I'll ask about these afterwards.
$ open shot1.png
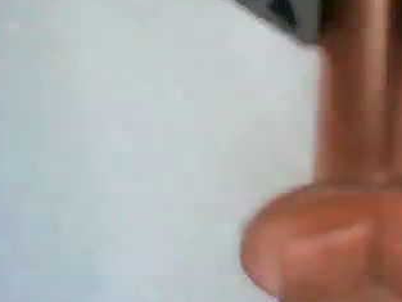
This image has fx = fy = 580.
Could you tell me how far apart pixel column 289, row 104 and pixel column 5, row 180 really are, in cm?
About 7.7 centimeters.

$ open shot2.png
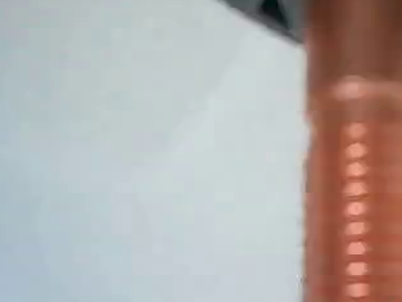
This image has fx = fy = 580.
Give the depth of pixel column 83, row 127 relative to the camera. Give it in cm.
Depth: 19.7 centimeters.

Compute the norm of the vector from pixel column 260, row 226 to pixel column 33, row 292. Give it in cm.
Close to 9.4 centimeters.

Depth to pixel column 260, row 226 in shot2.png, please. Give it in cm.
I'd say 20.2 centimeters.

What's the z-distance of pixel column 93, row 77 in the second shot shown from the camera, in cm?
Roughly 19.0 centimeters.

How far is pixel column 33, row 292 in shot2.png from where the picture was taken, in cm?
Approximately 22.7 centimeters.

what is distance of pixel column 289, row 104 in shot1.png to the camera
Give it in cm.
I'd estimate 14.0 centimeters.

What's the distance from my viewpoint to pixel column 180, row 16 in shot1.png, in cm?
Depth: 13.2 centimeters.

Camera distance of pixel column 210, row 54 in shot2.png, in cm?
The depth is 18.2 centimeters.

